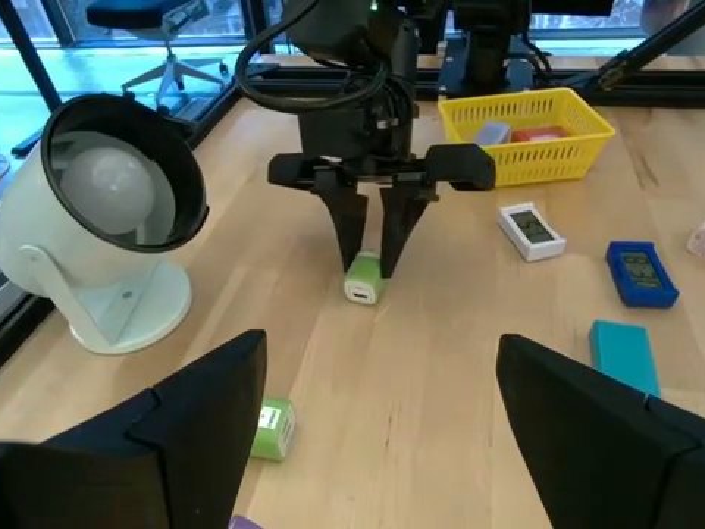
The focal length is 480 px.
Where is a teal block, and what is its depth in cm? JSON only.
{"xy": [620, 347], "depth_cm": 32.6}
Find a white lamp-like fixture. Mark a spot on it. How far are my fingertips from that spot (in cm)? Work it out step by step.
Where the fingertips would meet: pixel (380, 352), depth ~ 11.0 cm
White lamp-like fixture: pixel (102, 207), depth ~ 30.5 cm
Ahead = object depth - fingertip depth = 30.5 - 11.0 = 19.5 cm
Right of the fingertips ~ -16.1 cm
Down from the fingertips ~ -5.9 cm
Straight-line distance = sqrt(ahead**2 + right**2 + down**2) = sqrt(19.5**2 + (-16.1)**2 + (-5.9)**2) = 26.0 cm
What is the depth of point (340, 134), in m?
0.328
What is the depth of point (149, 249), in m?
0.295
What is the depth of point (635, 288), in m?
0.368
